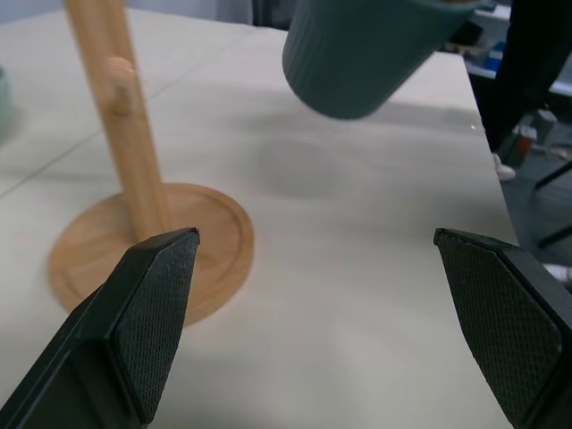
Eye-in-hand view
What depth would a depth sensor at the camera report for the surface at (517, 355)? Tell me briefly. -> Approximately 6.7 centimetres.
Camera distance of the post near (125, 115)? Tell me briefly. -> 17.2 centimetres from the camera.
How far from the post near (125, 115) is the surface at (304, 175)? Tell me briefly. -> It comes to 18.0 centimetres.
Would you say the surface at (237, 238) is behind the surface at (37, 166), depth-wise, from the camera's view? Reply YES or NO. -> NO
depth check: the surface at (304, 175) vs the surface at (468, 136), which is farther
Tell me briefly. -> The surface at (468, 136), by depth.
